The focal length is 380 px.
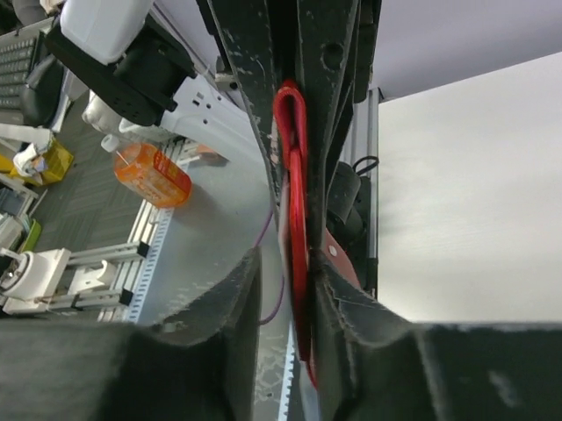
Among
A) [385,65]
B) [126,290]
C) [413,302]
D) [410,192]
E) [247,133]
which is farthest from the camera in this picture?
[126,290]

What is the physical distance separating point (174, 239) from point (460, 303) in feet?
1.845

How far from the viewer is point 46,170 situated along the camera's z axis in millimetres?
3190

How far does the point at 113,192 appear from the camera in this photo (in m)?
2.692

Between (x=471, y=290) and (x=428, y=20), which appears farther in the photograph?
(x=428, y=20)

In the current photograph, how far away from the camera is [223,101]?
44.6 cm

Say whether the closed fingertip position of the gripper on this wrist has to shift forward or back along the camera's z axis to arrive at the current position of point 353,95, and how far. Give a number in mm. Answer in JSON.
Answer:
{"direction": "forward", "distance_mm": 37}

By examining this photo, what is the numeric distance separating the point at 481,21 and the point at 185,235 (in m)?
0.653

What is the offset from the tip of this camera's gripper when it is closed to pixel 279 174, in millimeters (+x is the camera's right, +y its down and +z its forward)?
(-2, -31, 1)

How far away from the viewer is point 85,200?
112.02 inches

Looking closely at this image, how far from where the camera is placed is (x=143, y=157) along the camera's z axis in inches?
29.54

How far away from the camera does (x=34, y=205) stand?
129.12 inches

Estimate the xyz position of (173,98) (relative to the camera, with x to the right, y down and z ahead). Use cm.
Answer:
(-11.7, -12.3, 41.8)

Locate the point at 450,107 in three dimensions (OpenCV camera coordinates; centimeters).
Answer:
(28.1, -17.1, 62.0)

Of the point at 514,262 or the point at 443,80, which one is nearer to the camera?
the point at 514,262

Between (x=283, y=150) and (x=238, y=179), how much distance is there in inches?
25.79

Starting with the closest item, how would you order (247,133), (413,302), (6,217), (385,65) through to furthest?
(247,133) → (413,302) → (385,65) → (6,217)

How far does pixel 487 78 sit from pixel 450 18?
0.113 metres

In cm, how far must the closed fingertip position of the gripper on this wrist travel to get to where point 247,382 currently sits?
5.5

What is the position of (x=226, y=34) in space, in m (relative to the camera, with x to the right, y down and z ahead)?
(-0.019, -0.061, 0.132)

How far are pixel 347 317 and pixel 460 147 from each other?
56.9 cm

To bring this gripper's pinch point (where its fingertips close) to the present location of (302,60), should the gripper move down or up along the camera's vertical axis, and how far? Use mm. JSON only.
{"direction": "up", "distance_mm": 70}

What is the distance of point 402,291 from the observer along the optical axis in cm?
50.5

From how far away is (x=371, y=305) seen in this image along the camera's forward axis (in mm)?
89

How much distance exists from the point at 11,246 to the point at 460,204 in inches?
127.37

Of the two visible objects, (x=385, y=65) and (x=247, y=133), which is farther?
(x=385, y=65)

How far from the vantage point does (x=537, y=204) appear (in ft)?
1.552
